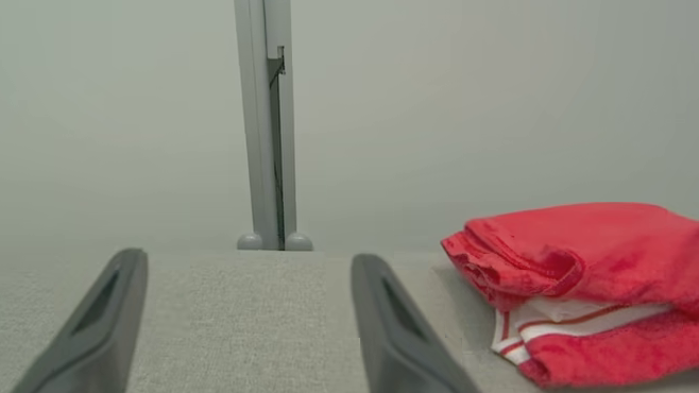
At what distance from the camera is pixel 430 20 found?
66.5 centimetres

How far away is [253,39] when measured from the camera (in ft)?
2.21

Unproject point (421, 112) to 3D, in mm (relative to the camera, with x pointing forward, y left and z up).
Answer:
(704, -88, 108)

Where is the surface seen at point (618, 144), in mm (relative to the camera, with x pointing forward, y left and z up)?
(720, -331, 63)

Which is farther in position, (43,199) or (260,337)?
(43,199)

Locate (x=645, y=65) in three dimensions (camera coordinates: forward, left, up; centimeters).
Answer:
(68.4, -34.1, 15.2)

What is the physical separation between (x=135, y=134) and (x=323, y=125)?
0.880 feet

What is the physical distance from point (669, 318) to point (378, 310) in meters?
0.28

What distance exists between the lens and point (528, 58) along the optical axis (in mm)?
682

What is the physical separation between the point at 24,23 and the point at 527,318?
0.71 m

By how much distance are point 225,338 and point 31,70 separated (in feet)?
1.90

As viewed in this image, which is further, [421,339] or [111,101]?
[111,101]

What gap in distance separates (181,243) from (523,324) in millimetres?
588

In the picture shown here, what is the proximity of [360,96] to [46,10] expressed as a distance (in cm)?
43.4

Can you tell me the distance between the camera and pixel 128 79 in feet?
2.25

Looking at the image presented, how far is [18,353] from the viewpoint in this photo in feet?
0.97

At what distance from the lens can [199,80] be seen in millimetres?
688

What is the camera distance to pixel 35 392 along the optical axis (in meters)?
0.06

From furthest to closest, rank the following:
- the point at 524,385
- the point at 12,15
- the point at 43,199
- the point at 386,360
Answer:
the point at 43,199, the point at 12,15, the point at 524,385, the point at 386,360

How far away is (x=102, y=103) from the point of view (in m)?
0.70

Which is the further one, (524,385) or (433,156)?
(433,156)

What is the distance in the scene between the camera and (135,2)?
0.65 meters

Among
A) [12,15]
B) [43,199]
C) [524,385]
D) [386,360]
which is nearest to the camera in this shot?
[386,360]
